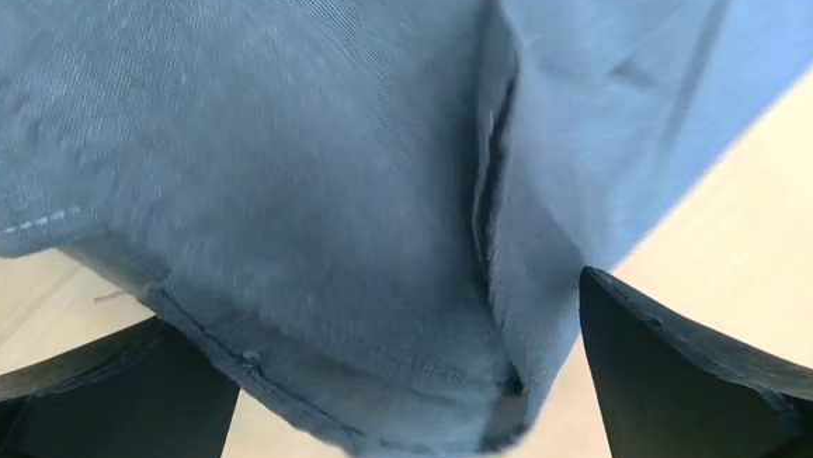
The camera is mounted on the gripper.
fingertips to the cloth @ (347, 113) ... 1.9 inches
